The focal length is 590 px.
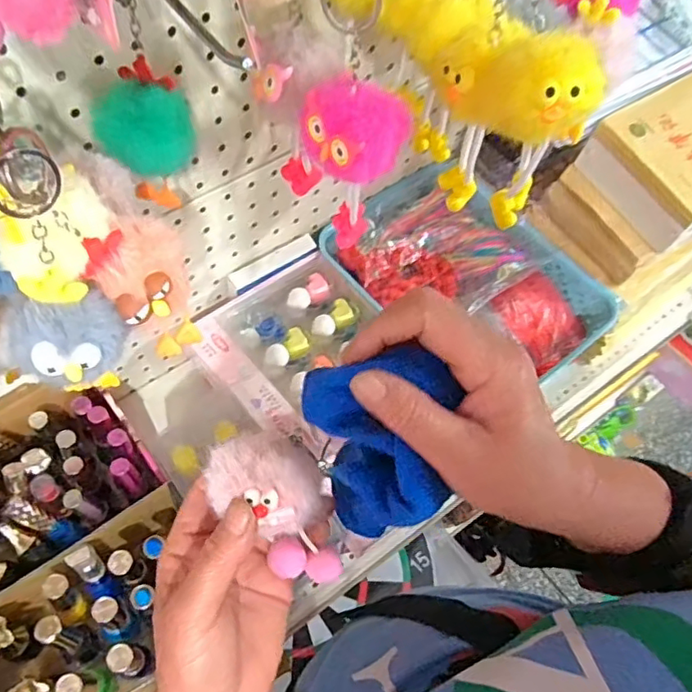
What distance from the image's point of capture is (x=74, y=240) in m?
0.282

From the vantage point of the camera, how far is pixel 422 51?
1.305 feet

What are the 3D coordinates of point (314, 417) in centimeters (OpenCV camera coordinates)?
(-1.6, 3.7, 28.3)

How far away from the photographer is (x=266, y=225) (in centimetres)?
59.0

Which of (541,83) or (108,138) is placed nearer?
(541,83)

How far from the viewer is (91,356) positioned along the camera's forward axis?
11.57 inches

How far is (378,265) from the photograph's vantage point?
0.627 m

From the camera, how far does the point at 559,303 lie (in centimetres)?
63.6

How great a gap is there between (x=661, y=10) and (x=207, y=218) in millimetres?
463

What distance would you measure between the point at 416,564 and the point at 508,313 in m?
0.336

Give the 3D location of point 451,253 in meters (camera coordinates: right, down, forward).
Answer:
(0.113, -0.093, 0.669)

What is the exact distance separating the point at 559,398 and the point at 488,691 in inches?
18.30

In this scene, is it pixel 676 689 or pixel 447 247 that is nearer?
pixel 676 689

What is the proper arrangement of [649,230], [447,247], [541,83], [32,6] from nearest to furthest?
[32,6]
[541,83]
[649,230]
[447,247]

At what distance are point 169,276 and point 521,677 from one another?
262 millimetres

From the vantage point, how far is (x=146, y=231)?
0.311m

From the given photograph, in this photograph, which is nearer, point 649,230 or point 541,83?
point 541,83

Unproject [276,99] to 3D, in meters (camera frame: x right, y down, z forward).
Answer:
(-0.042, -0.139, 0.365)

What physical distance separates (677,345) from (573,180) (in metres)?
0.447

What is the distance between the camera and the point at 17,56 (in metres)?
0.346

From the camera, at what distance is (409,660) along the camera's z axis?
33.1 cm

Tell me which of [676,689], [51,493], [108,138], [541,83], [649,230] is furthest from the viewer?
[649,230]

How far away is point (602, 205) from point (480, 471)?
0.431 metres
